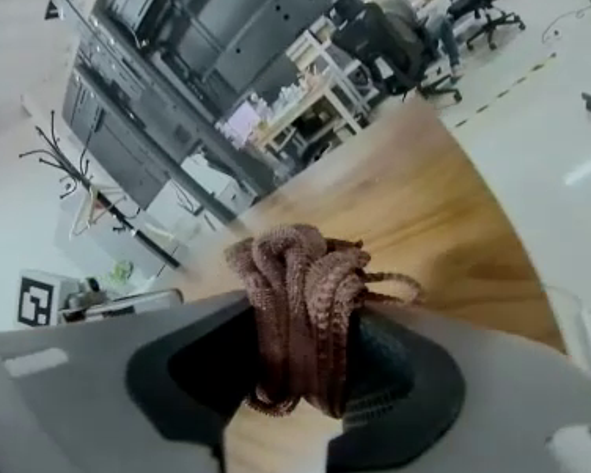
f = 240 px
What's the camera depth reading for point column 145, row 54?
Around 0.458 m.
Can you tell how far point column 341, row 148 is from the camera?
Around 0.474 m.
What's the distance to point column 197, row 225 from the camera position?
Around 2.280 m.
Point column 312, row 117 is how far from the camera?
Around 3.086 m.
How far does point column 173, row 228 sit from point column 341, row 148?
Around 2.295 m.
